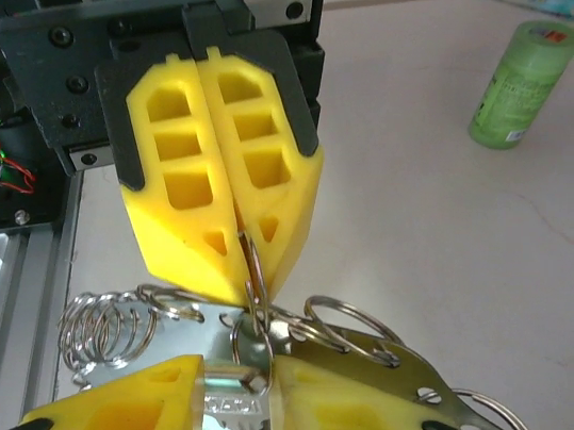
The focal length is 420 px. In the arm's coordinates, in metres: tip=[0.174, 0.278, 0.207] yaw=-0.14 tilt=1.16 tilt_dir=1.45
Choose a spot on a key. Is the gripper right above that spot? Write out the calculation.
Key: pixel (235, 407)
Where the gripper would land: (238, 386)
Error right in the picture ≈ -0.001 m
Error up in the picture ≈ -0.001 m
Picture right, in the arm's axes = (cos(yaw), sin(yaw)) = (cos(-0.14), sin(-0.14)) = (0.990, -0.140)
Picture up, in the arm's axes = (-sin(yaw), cos(yaw)) = (0.140, 0.990)
Move = error right · picture right + error up · picture up = -0.001 · (0.990, -0.140) + (-0.001) · (0.140, 0.990) = (-0.001, -0.001) m
Target = tip + move = (0.174, 0.278) + (-0.001, -0.001) = (0.173, 0.277) m
Length of the move = √((-0.001)² + (-0.001)²) = 0.001 m
Lined up (within 0.02 m)? 0.001 < 0.02, so yes
